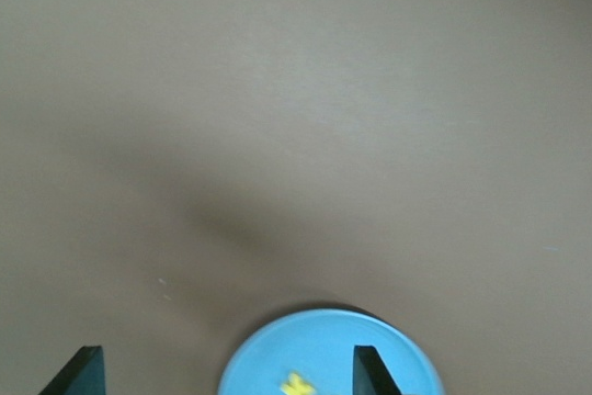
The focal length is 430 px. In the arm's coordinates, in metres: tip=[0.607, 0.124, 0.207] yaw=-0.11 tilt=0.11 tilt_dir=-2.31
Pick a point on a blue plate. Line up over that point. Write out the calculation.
Blue plate: at (286, 387)
Spot straight below the gripper: (261, 220)
Offset right in the picture ~ 0.023 m
Offset up in the picture ~ -0.158 m
Picture right, in the arm's axes = (cos(yaw), sin(yaw)) = (cos(-0.11), sin(-0.11)) = (0.994, -0.110)
Picture up, in the arm's axes = (-sin(yaw), cos(yaw)) = (0.110, 0.994)
Move = offset right * picture right + offset up * picture up = 0.023 * (0.994, -0.110) + (-0.158) * (0.110, 0.994) = (0.005, -0.160) m
New position = tip + move = (0.607, 0.124) + (0.005, -0.160) = (0.612, -0.036) m
Distance to move = sqrt(0.005**2 + (-0.160)**2) = 0.160 m
Lined up already (within 0.02 m)? 0.160 >= 0.02, so no
